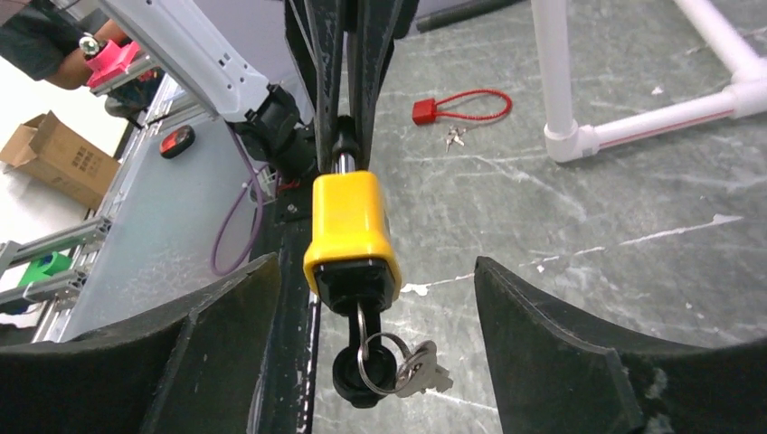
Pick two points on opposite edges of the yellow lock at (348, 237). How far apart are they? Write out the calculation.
True size ≈ 2.4 cm
Endpoints: (312, 237), (389, 237)
Size in the image = 389 - 312 = 77 px
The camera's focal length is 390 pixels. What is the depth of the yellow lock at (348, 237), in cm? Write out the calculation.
Distance = focal length · true size / size in the image = 390 · 2.4 / 77 = 12.2 cm
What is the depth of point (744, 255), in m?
0.33
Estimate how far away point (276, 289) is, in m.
0.14
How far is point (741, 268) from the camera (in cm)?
32.7
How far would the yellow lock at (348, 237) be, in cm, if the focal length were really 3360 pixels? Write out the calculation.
Distance = focal length · true size / size in the image = 3360 · 2.4 / 77 = 104.7 cm
